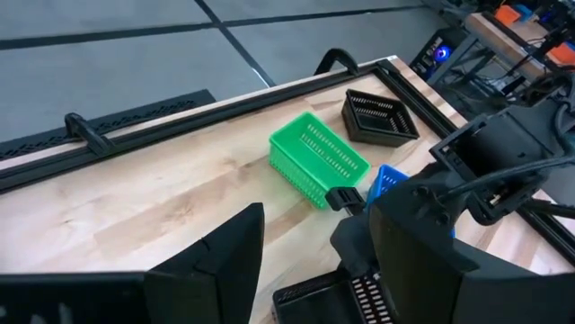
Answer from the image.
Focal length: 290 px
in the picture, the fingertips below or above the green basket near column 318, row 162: below
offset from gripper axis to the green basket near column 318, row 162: right by 4.1 cm, down by 12.7 cm
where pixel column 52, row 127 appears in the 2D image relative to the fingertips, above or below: above
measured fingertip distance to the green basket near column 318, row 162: 44.2 cm
